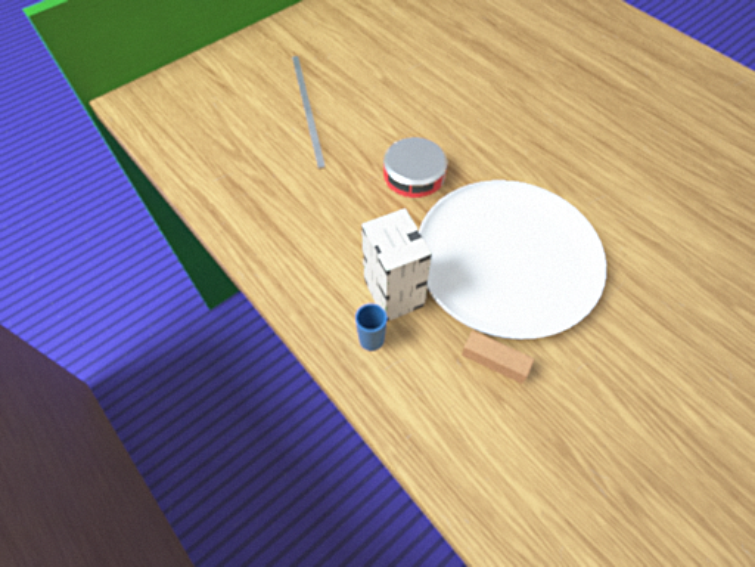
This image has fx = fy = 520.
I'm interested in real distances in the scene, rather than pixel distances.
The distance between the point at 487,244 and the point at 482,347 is 6.0 inches.
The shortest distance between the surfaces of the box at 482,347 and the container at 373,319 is 3.4 inches.
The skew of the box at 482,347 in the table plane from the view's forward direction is 62°.
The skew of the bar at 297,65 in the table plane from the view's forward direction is 13°.
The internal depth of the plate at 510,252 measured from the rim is 0.7 inches.
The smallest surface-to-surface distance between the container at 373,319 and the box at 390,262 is 0.4 inches.
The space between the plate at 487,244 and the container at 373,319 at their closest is 2.7 inches.
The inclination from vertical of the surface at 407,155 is 90°.
